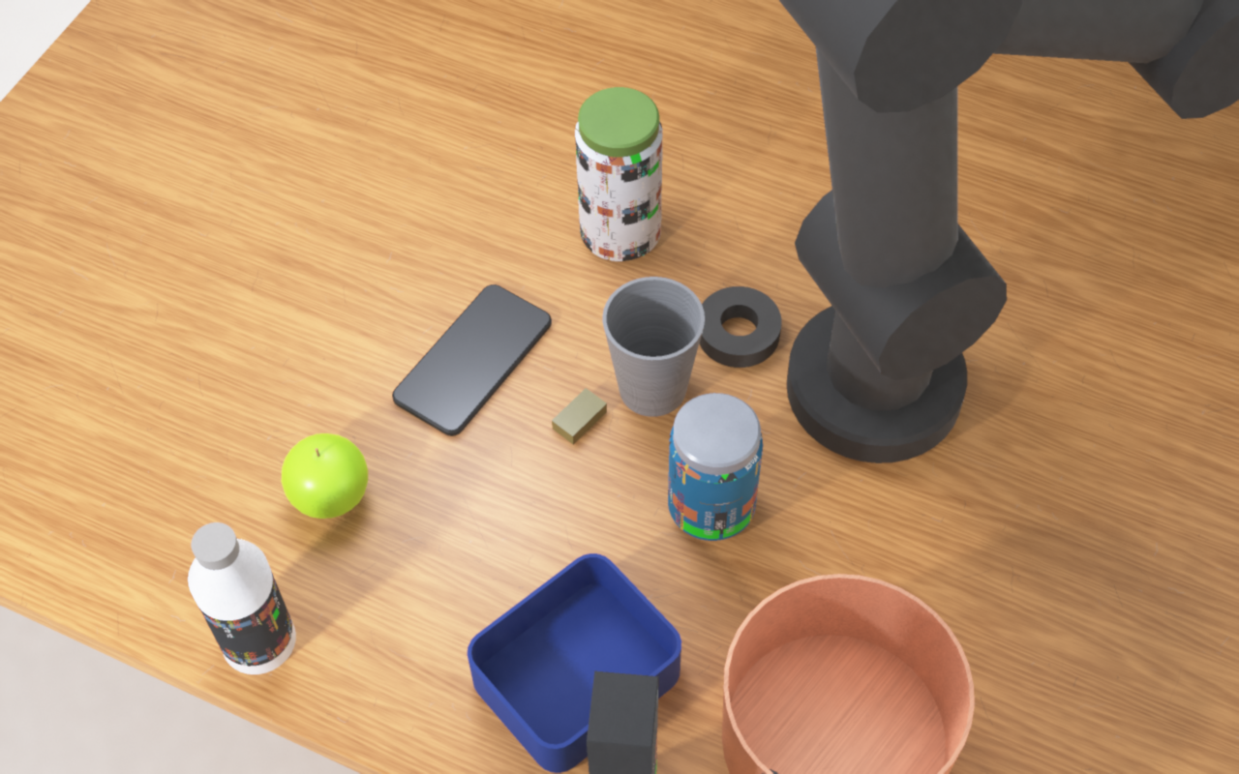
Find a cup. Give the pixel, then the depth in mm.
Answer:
(652, 332), 1362 mm

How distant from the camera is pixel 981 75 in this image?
1.56 m

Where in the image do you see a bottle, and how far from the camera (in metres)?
(240,600), 1.150 metres

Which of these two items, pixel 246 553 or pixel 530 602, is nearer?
pixel 246 553

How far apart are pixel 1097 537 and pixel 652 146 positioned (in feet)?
1.53

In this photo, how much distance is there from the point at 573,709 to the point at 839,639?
0.678 ft

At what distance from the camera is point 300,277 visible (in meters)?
1.45

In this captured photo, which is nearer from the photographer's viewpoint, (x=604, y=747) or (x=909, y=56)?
(x=909, y=56)

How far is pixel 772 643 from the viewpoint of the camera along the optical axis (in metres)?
1.24

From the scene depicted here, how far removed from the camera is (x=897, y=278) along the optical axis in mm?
1168

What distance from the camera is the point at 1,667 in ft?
6.70

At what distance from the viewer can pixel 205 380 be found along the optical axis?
1.39m

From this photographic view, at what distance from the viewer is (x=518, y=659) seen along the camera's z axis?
1.25 meters

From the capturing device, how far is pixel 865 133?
1.02 metres

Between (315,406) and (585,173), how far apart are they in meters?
0.29

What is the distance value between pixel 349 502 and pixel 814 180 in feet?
1.70

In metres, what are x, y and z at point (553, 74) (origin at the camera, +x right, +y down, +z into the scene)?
(-0.063, -0.296, 1.572)

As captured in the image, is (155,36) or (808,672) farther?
(155,36)

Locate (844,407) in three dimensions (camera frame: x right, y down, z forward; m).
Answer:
(0.179, 0.017, 1.326)
